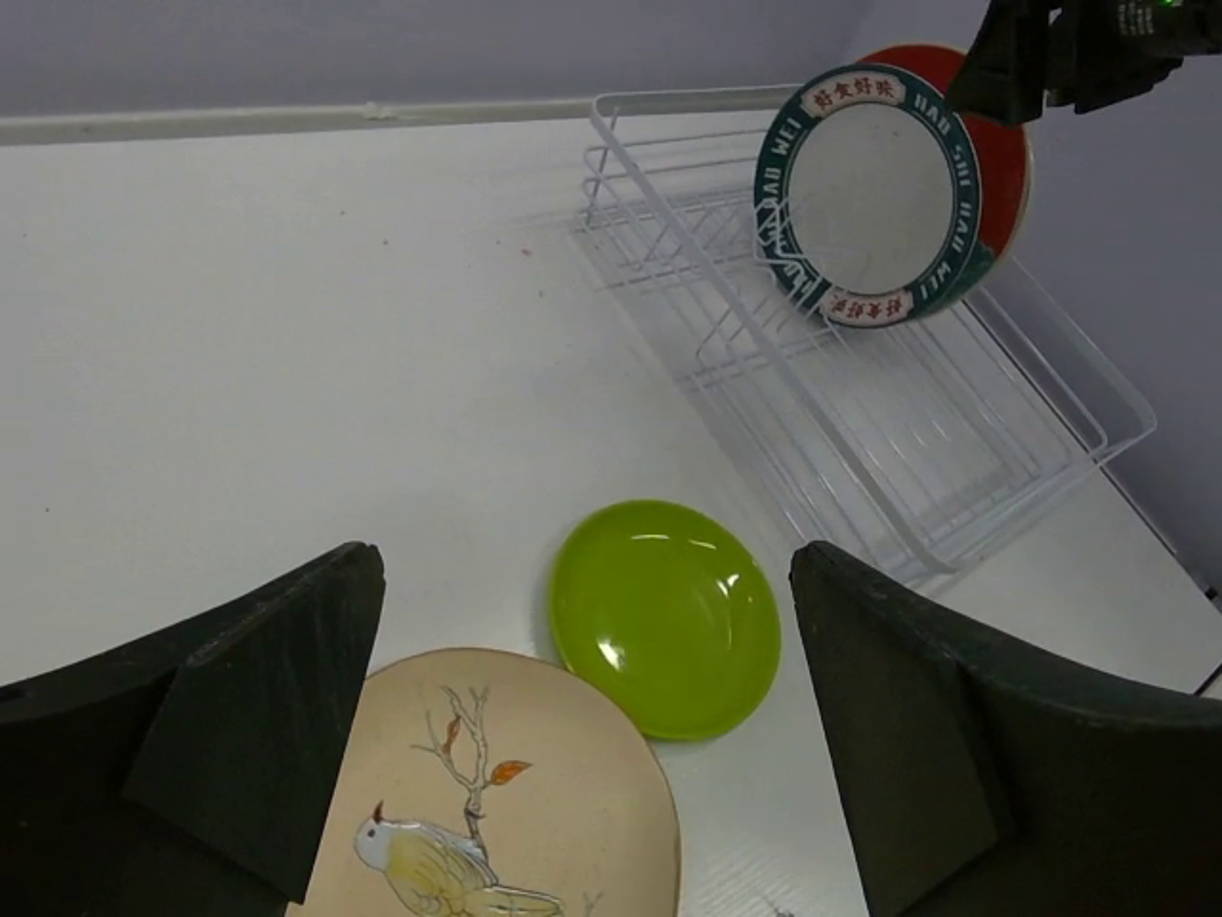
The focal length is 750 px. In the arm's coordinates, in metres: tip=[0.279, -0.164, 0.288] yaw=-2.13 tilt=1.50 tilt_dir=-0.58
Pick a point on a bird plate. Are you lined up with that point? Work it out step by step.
Bird plate: pixel (476, 803)
Where the gripper would land if lowered vertically: (424, 803)
Offset right in the picture ≈ 0.026 m
Offset up in the picture ≈ 0.002 m
Picture right, in the arm's axes = (cos(yaw), sin(yaw)) = (cos(-2.13), sin(-2.13)) = (-0.531, -0.848)
Picture up, in the arm's axes = (-sin(yaw), cos(yaw)) = (0.848, -0.531)
Move = offset right * picture right + offset up * picture up = 0.026 * (-0.531, -0.848) + 0.002 * (0.848, -0.531) = (-0.012, -0.023) m
Goal = tip + move = (0.279, -0.164) + (-0.012, -0.023) = (0.267, -0.187) m
Distance to move = sqrt((-0.012)^2 + (-0.023)^2) = 0.026 m
Lined up (within 0.02 m)? 0.026 >= 0.02, so no
